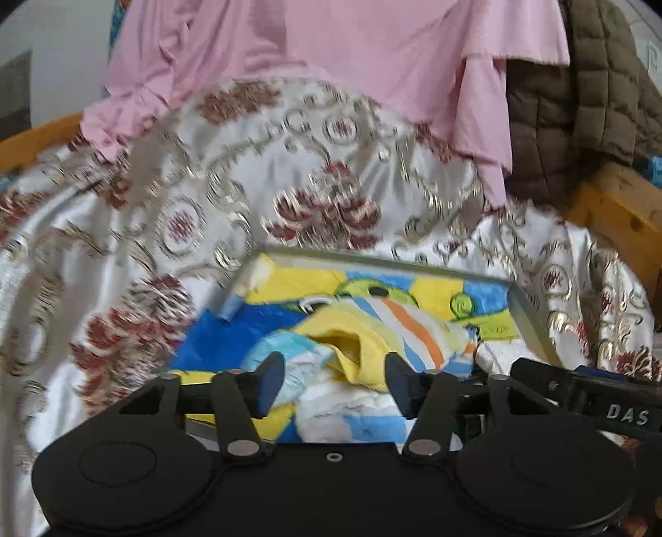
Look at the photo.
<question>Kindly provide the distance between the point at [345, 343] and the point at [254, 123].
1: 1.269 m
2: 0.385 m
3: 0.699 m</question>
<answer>2: 0.385 m</answer>
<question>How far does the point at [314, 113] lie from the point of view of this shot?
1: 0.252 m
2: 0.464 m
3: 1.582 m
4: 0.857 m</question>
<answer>2: 0.464 m</answer>
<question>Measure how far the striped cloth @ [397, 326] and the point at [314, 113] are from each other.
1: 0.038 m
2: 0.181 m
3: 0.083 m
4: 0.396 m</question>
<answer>4: 0.396 m</answer>
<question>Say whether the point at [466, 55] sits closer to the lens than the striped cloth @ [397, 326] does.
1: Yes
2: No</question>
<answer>2: No</answer>
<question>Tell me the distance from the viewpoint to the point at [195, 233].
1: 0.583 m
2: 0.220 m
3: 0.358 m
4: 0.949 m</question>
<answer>3: 0.358 m</answer>
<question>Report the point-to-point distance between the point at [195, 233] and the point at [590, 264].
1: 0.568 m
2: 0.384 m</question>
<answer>1: 0.568 m</answer>
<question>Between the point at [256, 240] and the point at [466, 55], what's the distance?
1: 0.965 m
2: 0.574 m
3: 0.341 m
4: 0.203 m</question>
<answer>2: 0.574 m</answer>
